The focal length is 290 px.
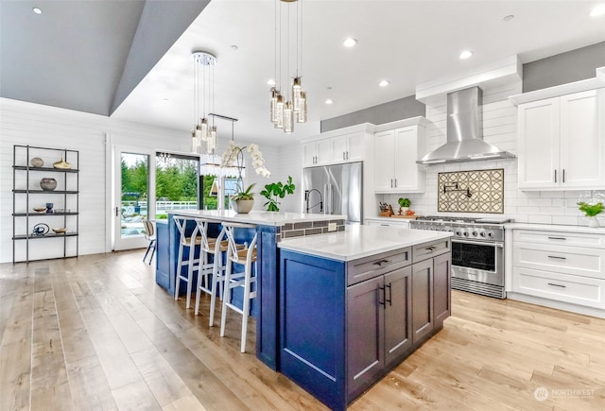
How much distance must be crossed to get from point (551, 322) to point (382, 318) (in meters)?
2.25

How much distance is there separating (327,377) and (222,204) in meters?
6.77

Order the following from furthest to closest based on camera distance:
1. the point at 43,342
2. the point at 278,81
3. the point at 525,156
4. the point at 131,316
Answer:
the point at 278,81
the point at 525,156
the point at 131,316
the point at 43,342

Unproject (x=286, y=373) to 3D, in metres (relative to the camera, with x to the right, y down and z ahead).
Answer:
(-0.11, 1.14, 1.96)

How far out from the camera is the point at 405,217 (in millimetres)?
4730

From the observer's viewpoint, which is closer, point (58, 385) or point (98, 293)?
point (58, 385)

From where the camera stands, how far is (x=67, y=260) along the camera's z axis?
5.55m

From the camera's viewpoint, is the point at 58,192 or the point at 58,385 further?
the point at 58,192

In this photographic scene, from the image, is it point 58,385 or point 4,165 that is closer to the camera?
point 58,385

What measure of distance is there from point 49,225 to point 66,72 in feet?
9.51

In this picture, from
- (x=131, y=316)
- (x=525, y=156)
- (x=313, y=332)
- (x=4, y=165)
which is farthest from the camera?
(x=4, y=165)

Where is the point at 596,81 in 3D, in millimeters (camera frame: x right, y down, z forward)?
(3116, -1311, 3053)

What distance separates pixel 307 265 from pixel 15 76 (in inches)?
243

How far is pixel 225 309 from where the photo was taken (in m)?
2.57

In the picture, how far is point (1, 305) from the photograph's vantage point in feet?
10.5

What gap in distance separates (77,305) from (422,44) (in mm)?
4882

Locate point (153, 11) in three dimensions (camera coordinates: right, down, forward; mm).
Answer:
(-1987, -2586, 3850)

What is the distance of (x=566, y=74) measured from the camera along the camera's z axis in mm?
3559

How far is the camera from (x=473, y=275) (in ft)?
12.2

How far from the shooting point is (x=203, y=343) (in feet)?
7.91

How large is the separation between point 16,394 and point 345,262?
2.17 meters

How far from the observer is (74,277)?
4.36 meters

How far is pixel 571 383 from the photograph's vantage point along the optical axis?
192 cm
